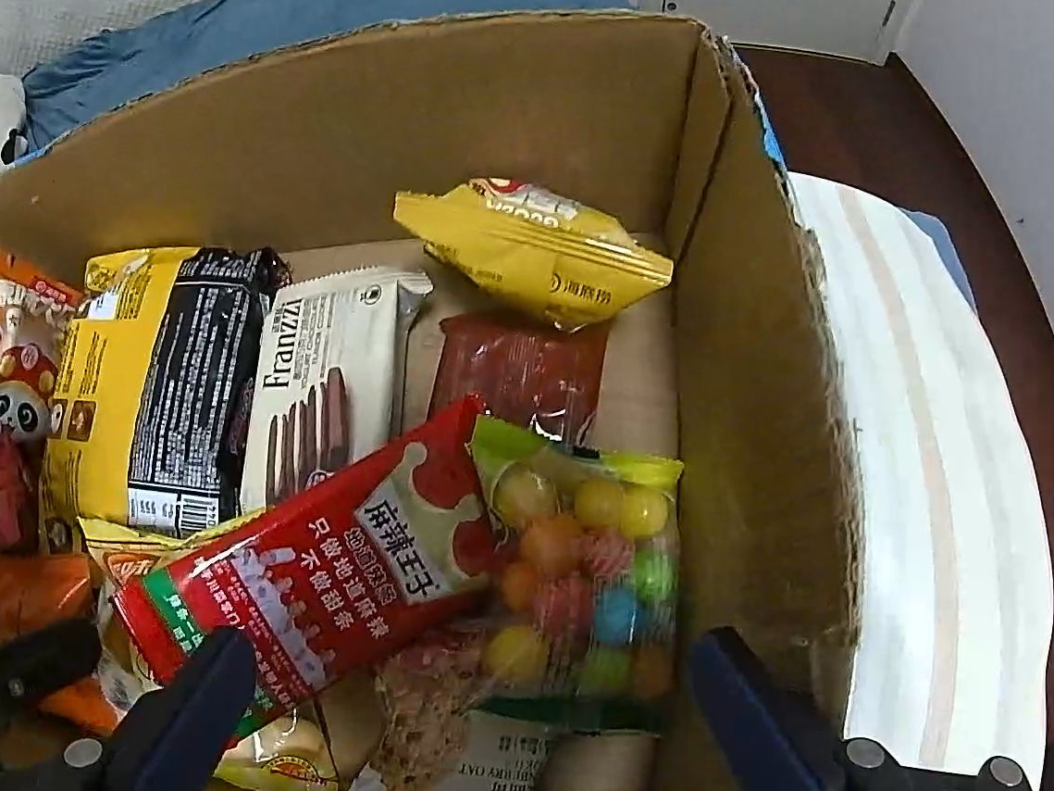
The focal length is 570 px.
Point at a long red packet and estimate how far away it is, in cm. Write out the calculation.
Location: (380, 552)
Opposite edges: (293, 497), (382, 658)
Size in the image = sqrt((382 - 293)**2 + (658 - 497)**2) = 184 px
Physical size ~ 5.6 cm
Depth = focal length * physical size / size in the image = 570 * 5.6 / 184 = 17.3 cm
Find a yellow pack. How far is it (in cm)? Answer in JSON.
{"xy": [560, 259], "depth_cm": 15.9}
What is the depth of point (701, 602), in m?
0.160
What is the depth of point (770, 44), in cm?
118.5
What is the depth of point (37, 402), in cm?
21.8
